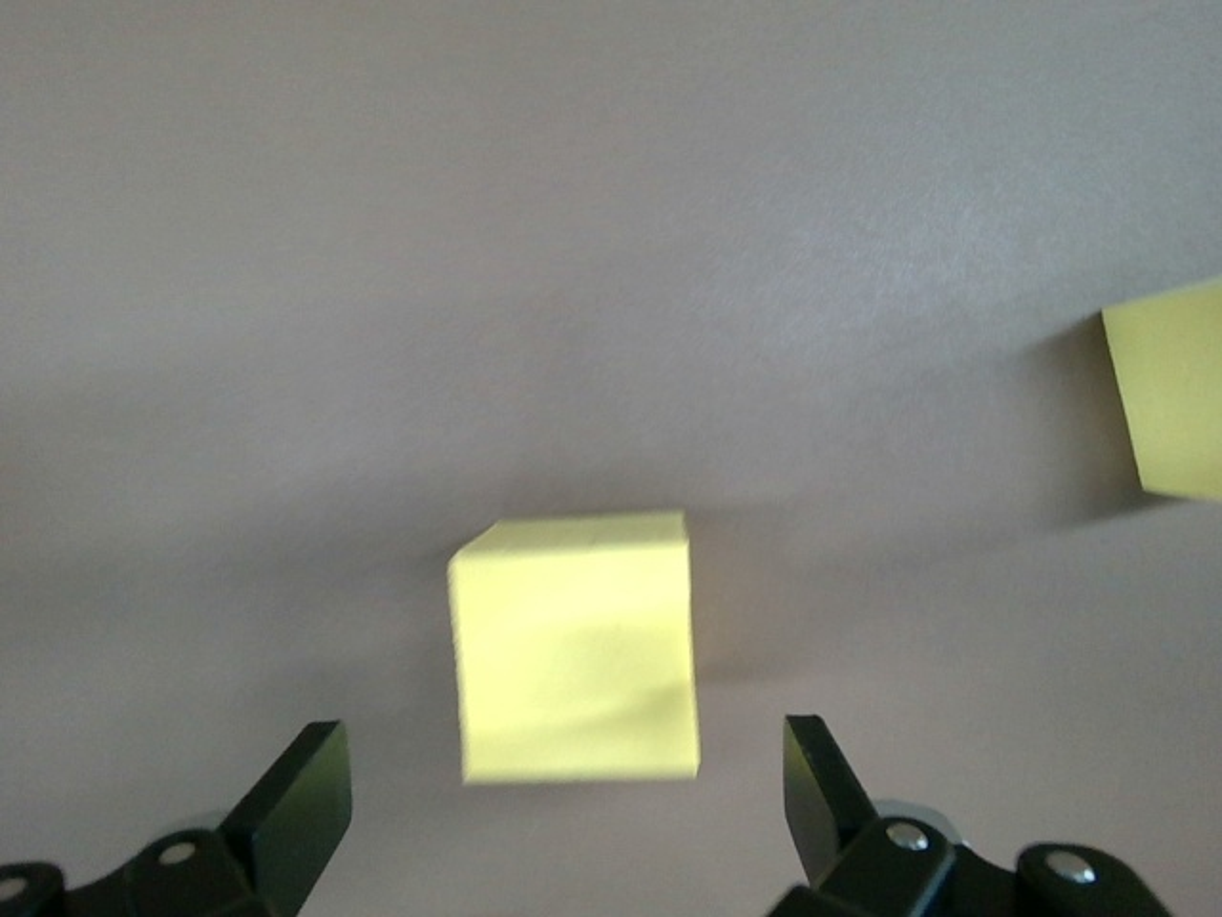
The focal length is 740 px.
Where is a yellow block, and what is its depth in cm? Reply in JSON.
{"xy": [569, 610], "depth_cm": 19.0}
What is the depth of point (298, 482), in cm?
25.2
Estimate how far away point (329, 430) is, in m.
0.25
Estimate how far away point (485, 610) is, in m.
0.19
